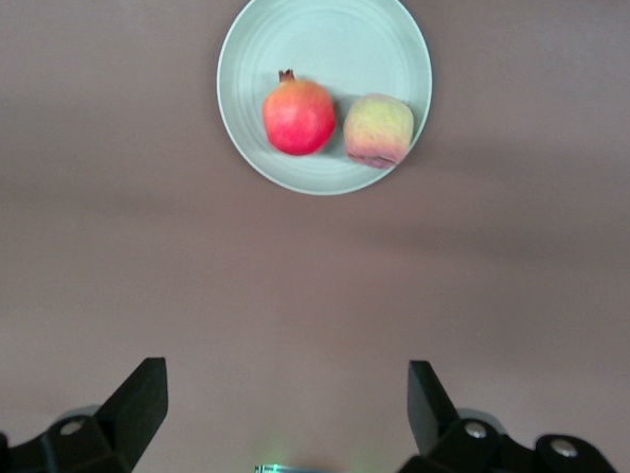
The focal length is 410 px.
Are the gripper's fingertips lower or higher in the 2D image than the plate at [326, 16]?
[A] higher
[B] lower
[B]
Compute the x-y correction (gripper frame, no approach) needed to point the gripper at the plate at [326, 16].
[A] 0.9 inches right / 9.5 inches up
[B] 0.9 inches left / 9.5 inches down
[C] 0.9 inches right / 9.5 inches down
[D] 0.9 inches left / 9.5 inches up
[A]
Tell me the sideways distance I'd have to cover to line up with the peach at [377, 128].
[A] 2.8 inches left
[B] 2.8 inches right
[B]
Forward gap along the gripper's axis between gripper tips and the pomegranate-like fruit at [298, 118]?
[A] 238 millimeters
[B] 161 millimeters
[A]
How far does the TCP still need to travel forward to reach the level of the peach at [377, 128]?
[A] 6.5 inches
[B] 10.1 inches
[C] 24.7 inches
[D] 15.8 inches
[B]
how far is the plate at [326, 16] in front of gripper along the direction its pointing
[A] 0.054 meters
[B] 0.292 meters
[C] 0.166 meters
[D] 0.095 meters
[B]
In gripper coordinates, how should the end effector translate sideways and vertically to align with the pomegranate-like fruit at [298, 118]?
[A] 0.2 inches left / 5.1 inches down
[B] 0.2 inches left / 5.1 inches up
[B]
